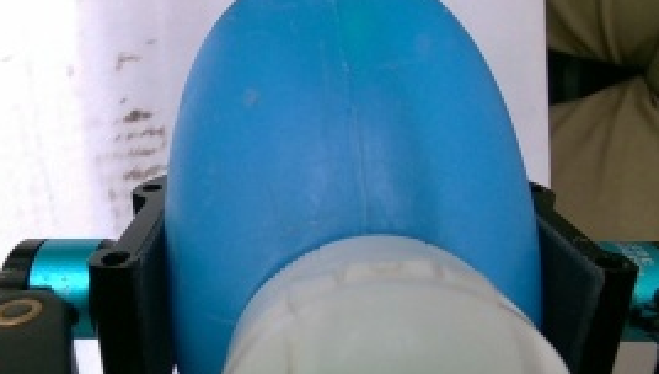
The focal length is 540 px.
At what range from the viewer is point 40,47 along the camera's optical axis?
0.998 ft

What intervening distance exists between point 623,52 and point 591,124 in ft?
0.226

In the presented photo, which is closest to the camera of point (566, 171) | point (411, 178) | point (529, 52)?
point (411, 178)

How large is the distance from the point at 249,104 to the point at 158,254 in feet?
0.093

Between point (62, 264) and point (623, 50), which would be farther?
point (623, 50)

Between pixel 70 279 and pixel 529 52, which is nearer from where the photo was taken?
pixel 70 279

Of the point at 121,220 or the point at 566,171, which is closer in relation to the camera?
the point at 121,220

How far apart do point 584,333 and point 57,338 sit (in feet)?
0.237

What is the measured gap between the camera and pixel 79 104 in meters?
0.309

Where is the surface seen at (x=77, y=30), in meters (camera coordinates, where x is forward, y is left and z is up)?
(0.304, 0.148, 0.091)

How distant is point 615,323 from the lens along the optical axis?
77 millimetres

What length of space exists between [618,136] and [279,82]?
0.452m

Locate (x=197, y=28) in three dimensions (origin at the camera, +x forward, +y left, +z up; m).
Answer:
(0.305, 0.076, 0.091)

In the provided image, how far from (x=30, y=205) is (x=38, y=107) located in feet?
0.198

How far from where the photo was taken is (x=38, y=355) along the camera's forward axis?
62 mm

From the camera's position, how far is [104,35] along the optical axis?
30.4 cm

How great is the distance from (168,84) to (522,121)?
8.15 inches

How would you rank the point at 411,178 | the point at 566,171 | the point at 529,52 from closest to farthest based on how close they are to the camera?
the point at 411,178 < the point at 529,52 < the point at 566,171

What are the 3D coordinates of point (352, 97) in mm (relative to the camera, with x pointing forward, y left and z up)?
(84, -3, 14)

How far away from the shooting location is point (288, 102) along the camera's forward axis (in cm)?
8.3

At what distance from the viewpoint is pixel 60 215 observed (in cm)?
31.6

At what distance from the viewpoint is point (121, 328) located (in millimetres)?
78

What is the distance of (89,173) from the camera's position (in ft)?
1.028
